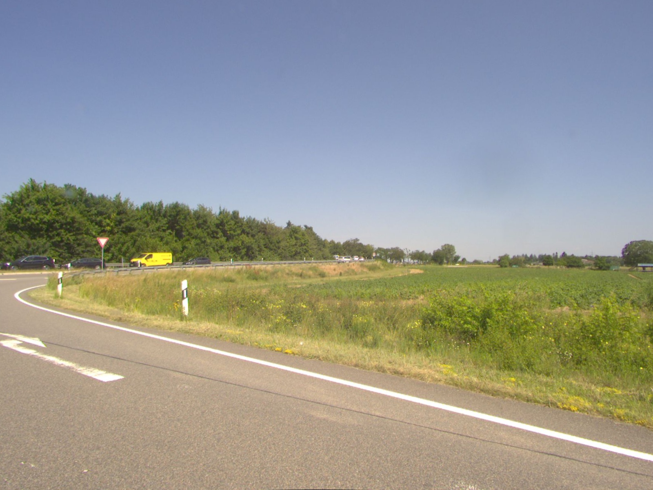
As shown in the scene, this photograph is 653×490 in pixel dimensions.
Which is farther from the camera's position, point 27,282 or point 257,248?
point 257,248

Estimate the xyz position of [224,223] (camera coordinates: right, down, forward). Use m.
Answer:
(-18.55, -3.68, 72.20)

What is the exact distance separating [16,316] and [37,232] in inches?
1739

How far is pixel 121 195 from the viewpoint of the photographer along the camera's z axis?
5886 centimetres

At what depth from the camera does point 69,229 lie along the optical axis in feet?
159

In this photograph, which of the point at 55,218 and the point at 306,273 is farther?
the point at 306,273

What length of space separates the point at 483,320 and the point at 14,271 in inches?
1512

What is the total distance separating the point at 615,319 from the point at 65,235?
55.0 meters

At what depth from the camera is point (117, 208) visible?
55.5 m

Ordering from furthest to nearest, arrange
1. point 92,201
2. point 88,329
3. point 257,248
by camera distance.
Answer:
point 257,248 → point 92,201 → point 88,329

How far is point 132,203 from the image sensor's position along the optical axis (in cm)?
5964

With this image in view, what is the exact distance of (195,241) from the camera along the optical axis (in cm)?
6501

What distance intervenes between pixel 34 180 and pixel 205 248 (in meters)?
25.5

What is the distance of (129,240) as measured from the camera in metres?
54.5

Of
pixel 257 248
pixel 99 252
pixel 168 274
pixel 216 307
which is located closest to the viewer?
pixel 216 307

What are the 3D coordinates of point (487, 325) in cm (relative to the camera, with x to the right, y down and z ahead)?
(324, 156, 809)

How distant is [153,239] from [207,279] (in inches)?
921

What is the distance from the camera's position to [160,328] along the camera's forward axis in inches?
349

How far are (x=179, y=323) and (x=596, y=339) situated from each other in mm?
8456

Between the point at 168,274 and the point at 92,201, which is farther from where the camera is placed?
the point at 92,201

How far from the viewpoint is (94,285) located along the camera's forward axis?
1781cm

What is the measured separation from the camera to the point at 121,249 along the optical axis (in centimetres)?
5321

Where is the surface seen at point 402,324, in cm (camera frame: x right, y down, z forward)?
(184, 187, 982)
